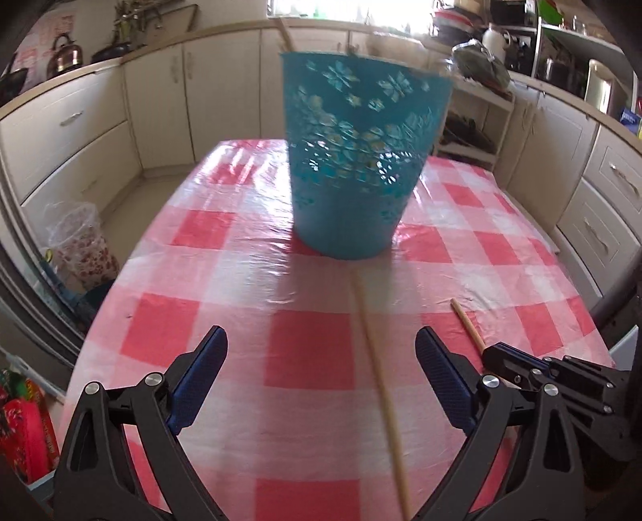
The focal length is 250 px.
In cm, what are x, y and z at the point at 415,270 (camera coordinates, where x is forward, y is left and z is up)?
(21.1, -8.6, -0.8)

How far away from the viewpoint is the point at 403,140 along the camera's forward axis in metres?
0.130

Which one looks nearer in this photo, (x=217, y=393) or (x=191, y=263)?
(x=217, y=393)

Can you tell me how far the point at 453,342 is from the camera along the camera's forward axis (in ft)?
0.524

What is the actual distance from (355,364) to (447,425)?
0.250 feet

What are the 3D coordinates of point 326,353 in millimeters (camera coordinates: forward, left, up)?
(152, -4, -60)

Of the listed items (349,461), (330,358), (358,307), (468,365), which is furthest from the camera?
(358,307)

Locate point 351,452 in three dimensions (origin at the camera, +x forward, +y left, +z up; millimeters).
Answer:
(106, -18, -106)

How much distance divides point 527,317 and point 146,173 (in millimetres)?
1657

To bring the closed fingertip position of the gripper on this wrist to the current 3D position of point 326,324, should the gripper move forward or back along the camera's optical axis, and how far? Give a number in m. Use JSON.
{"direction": "forward", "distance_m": 0.036}

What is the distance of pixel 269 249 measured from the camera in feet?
0.702

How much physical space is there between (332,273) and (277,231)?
7.0 cm

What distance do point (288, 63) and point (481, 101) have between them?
51.16 inches

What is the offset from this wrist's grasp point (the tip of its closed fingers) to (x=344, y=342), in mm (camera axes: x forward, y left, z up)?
(28, -17, -20)

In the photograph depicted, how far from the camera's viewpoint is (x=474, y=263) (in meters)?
0.222

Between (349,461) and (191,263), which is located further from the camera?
(191,263)

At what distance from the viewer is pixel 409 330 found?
167 mm

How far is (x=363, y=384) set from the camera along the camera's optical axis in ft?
0.452

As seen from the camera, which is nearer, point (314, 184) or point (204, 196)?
point (314, 184)

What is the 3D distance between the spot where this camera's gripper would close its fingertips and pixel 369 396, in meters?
0.057

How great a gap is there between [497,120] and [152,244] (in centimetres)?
135.6

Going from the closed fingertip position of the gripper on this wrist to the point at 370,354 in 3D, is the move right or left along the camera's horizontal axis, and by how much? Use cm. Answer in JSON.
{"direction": "right", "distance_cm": 3.4}

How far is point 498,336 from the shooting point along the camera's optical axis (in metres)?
0.160

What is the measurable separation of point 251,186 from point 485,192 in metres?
0.368

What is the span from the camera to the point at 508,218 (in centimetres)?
29.3

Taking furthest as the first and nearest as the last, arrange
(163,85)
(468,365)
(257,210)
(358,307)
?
(163,85), (257,210), (358,307), (468,365)

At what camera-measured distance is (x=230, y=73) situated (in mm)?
813
